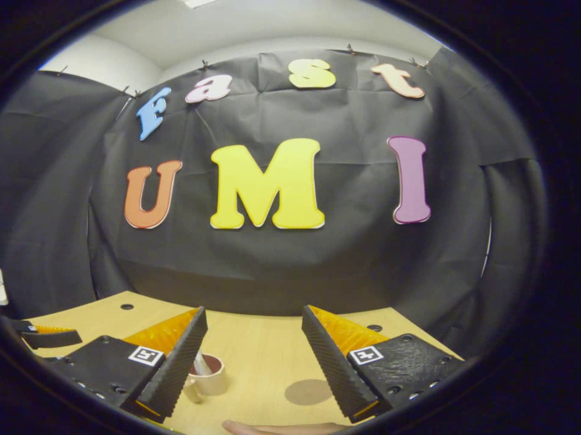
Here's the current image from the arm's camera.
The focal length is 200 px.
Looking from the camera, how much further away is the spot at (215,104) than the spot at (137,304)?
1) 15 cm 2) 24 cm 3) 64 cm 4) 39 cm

1

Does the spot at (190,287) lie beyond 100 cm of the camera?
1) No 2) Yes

1

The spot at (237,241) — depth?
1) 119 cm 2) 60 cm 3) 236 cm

2

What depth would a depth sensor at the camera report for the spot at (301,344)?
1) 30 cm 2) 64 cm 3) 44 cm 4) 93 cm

3

